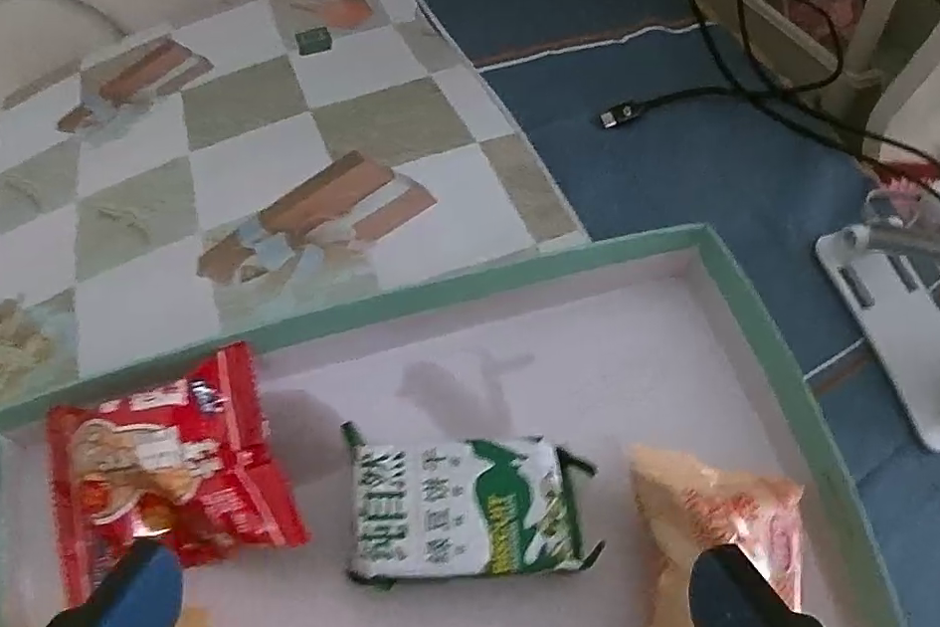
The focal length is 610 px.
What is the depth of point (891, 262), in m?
0.238
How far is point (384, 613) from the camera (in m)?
0.181
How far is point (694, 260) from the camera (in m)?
0.222
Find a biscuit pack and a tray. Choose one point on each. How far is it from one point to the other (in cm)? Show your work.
Biscuit pack: pixel (468, 508), depth ≈ 17.1 cm
Tray: pixel (760, 326), depth ≈ 19.5 cm
Offset in the image plane ≈ 12.0 cm
Depth offset = 19.5 - 17.1 = 2.4 cm
Distance = √(offset in the image plane² + depth offset²) = √(12.0² + 2.4²) = 12.2 cm
